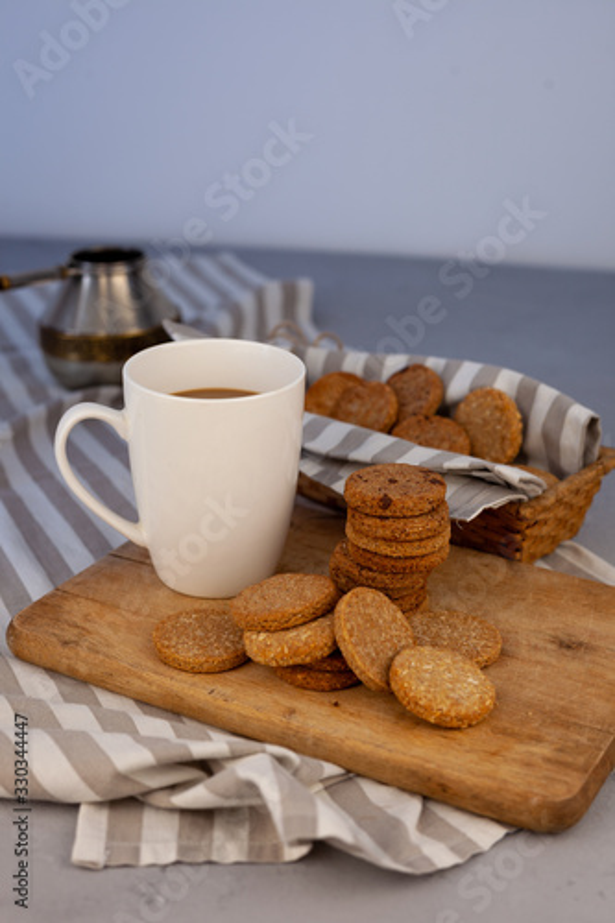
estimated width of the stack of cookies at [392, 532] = 2 inches
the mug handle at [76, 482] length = 3 inches
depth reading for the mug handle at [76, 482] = 30 inches
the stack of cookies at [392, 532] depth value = 27 inches
